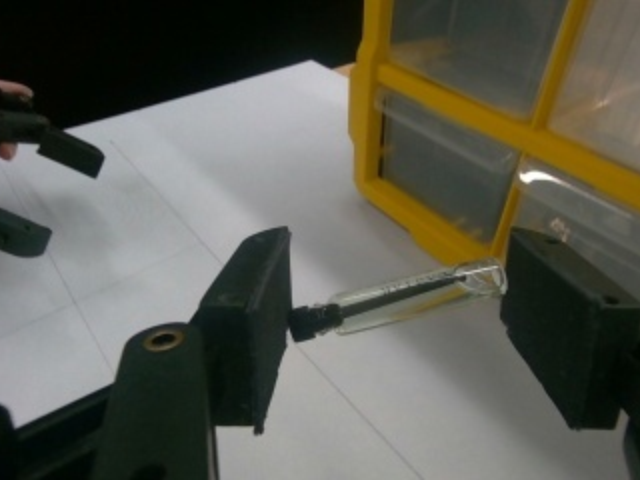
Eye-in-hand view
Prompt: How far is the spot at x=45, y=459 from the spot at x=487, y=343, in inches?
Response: Approximately 10 inches

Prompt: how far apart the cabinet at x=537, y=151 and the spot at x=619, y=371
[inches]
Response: Approximately 7 inches

